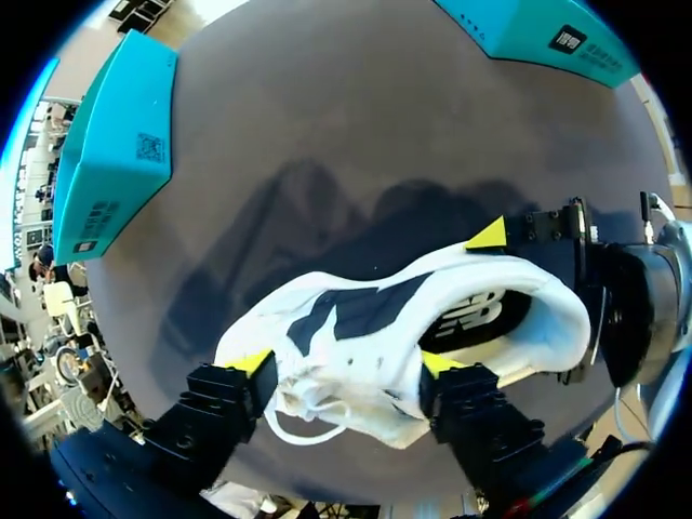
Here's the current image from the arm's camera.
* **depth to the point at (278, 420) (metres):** 0.24
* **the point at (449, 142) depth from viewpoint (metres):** 0.16
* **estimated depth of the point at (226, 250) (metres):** 0.21
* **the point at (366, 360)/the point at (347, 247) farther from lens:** point at (347, 247)
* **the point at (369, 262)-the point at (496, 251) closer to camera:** point at (496, 251)
